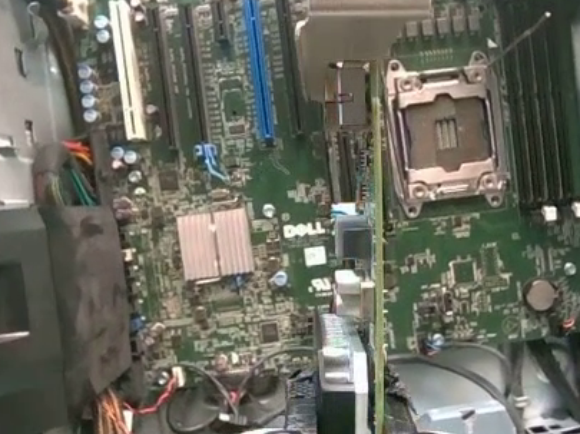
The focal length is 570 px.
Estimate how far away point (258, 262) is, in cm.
36.8
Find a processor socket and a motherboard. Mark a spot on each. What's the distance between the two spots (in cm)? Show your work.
Processor socket: pixel (444, 126), depth ≈ 36.9 cm
Motherboard: pixel (225, 172), depth ≈ 36.5 cm
Difference in the image plane ≈ 14.6 cm
Depth difference = 36.9 - 36.5 = 0.4 cm
Distance = sqrt(difference in the image plane^2 + depth difference^2) = sqrt(14.6^2 + 0.4^2) = 14.6 cm
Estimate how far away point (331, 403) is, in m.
0.121
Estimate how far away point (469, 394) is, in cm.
38.5
